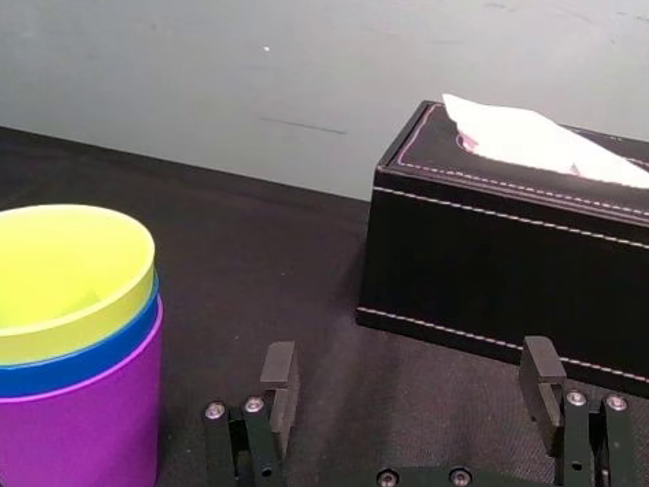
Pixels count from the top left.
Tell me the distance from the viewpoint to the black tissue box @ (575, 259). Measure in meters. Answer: 0.236
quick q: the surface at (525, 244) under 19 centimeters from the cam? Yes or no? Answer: No.
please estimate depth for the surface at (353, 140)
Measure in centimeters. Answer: 68.2
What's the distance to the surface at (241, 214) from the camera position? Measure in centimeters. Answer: 39.8
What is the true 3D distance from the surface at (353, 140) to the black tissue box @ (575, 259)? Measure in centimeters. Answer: 47.4
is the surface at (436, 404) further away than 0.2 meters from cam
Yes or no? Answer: Yes.
